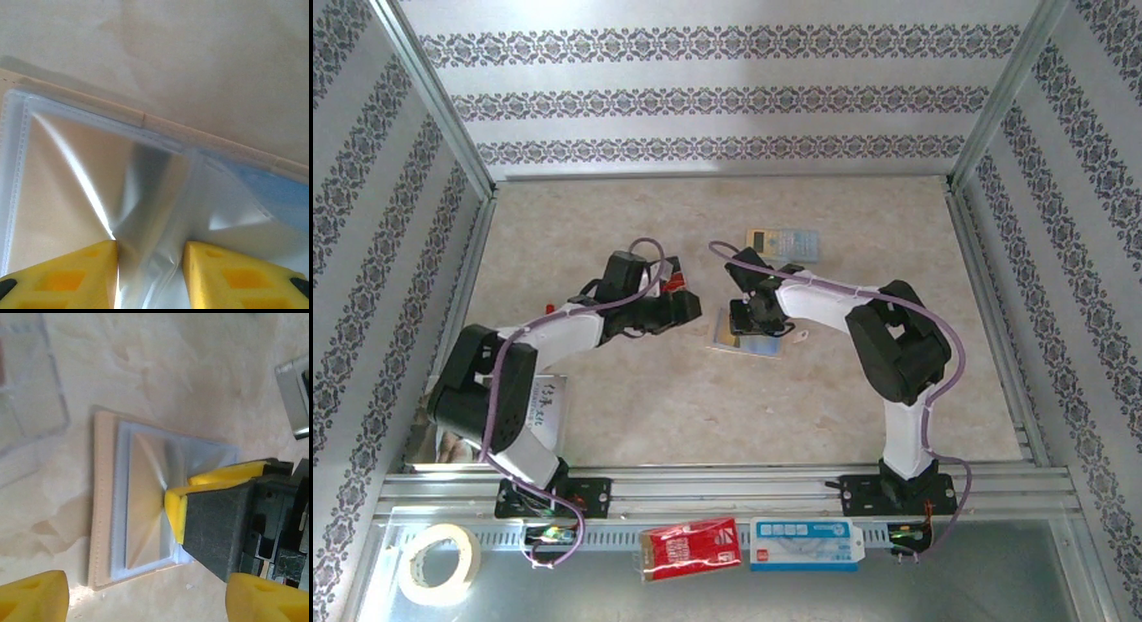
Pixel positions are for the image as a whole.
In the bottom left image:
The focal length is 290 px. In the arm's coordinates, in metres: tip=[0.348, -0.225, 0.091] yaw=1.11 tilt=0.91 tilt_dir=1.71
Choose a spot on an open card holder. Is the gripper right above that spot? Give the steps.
Open card holder: at (136, 501)
Going straight down, the gripper lands at: (38, 548)
Offset right in the picture ≈ 0.059 m
Offset up in the picture ≈ 0.023 m
Picture right, in the arm's axes = (cos(yaw), sin(yaw)) = (cos(1.11), sin(1.11)) = (0.445, 0.896)
Picture up, in the arm's axes = (-sin(yaw), cos(yaw)) = (-0.896, 0.445)
Move = offset right × picture right + offset up × picture up = 0.059 × (0.445, 0.896) + 0.023 × (-0.896, 0.445) = (0.006, 0.063) m
New position = tip + move = (0.348, -0.225) + (0.006, 0.063) = (0.354, -0.162) m
Distance to move = √(0.006² + 0.063²) = 0.063 m
Lined up (within 0.02 m)? 0.063 ≥ 0.02, so no
